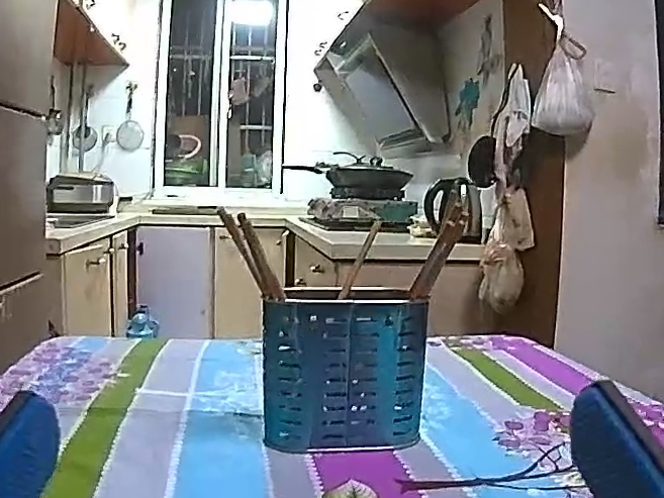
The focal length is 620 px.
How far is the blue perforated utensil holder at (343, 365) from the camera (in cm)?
56.2
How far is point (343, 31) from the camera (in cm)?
264.6
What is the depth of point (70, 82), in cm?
334.7
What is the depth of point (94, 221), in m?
2.61
